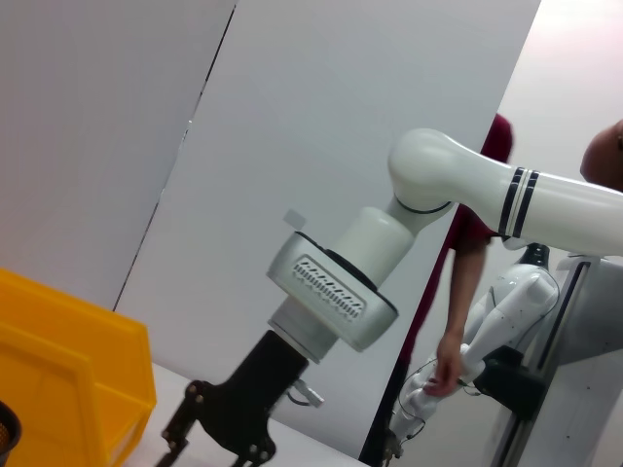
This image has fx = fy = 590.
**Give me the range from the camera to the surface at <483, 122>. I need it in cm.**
Around 83 cm.

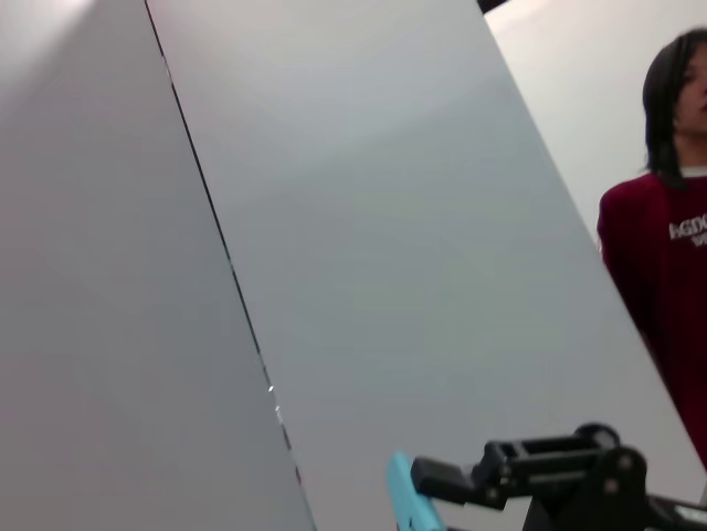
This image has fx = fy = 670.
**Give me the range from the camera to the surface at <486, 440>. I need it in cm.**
Around 71 cm.

